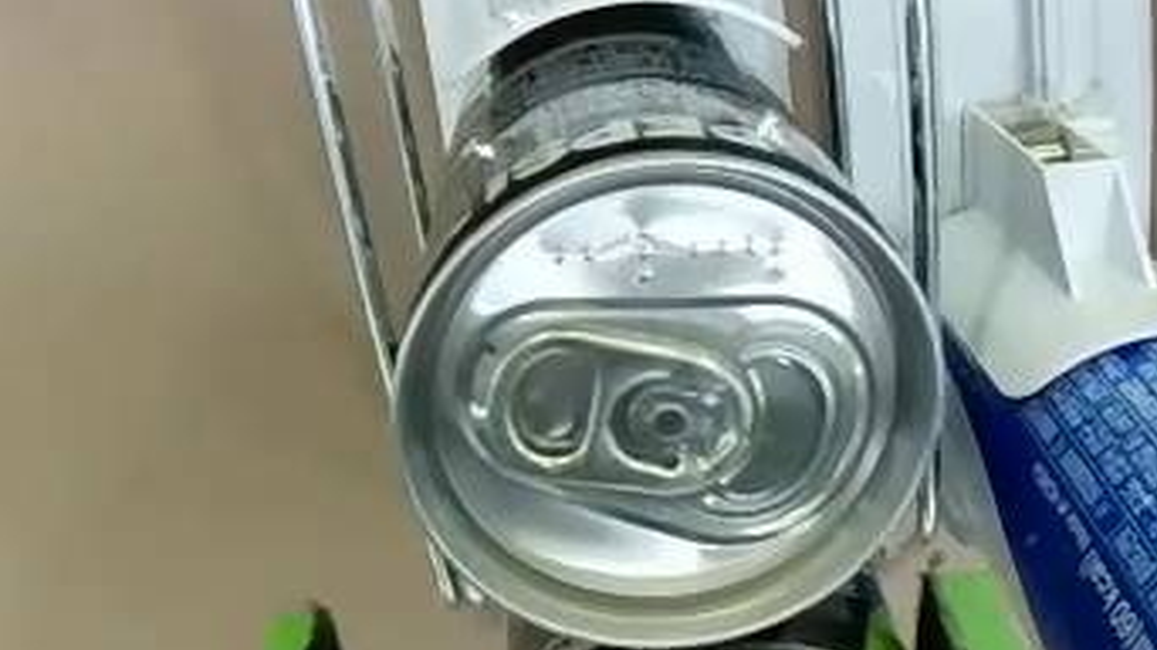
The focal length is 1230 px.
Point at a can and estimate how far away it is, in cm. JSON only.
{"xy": [664, 391], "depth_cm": 11.0}
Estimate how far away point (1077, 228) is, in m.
0.187
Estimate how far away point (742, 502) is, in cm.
11.6
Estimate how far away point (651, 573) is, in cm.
11.9
